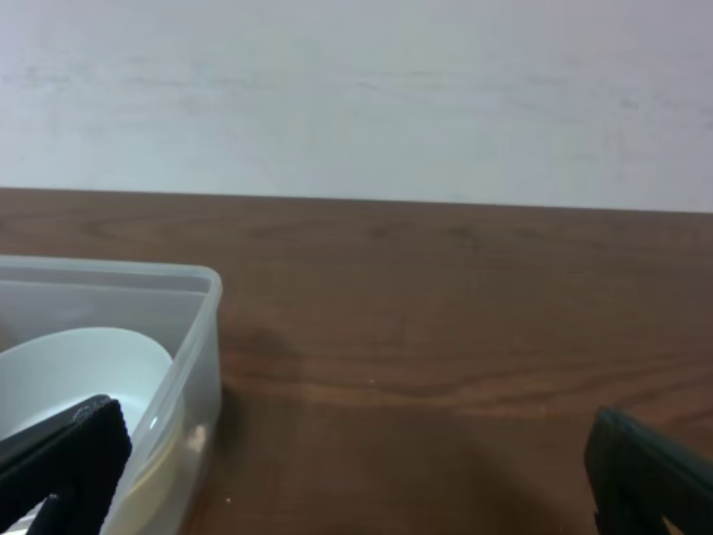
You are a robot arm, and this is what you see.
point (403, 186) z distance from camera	23.1 in
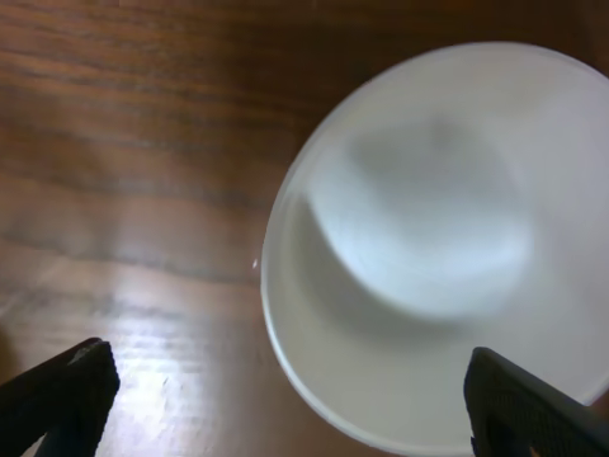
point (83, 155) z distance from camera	5.5 in
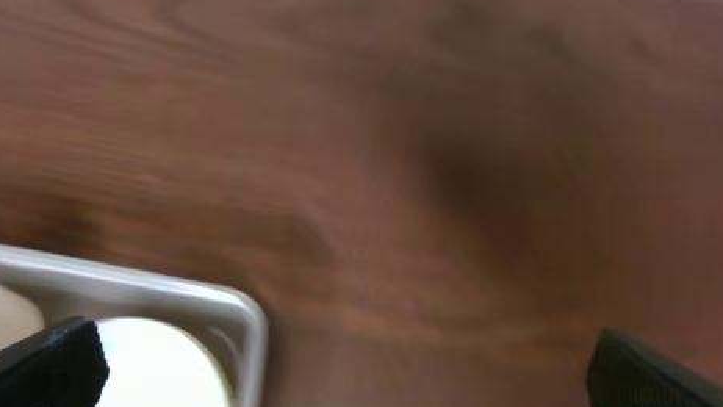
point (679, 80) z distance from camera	17.0 in
